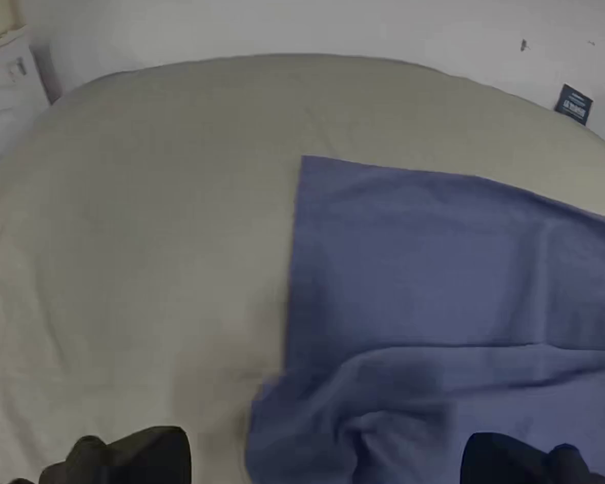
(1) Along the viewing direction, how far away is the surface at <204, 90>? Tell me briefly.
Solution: Around 482 mm.
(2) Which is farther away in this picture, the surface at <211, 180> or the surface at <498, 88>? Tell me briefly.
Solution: The surface at <498, 88> is the more distant one.
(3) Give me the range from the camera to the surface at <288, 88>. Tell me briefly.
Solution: That's 471 mm.
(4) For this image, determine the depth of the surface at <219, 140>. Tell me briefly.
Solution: Estimated at 327 mm.
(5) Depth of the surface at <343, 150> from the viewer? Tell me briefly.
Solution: It's about 308 mm away.
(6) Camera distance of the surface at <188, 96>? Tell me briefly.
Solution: Looks like 468 mm.
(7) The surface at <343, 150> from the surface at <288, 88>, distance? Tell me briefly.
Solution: roughly 244 mm
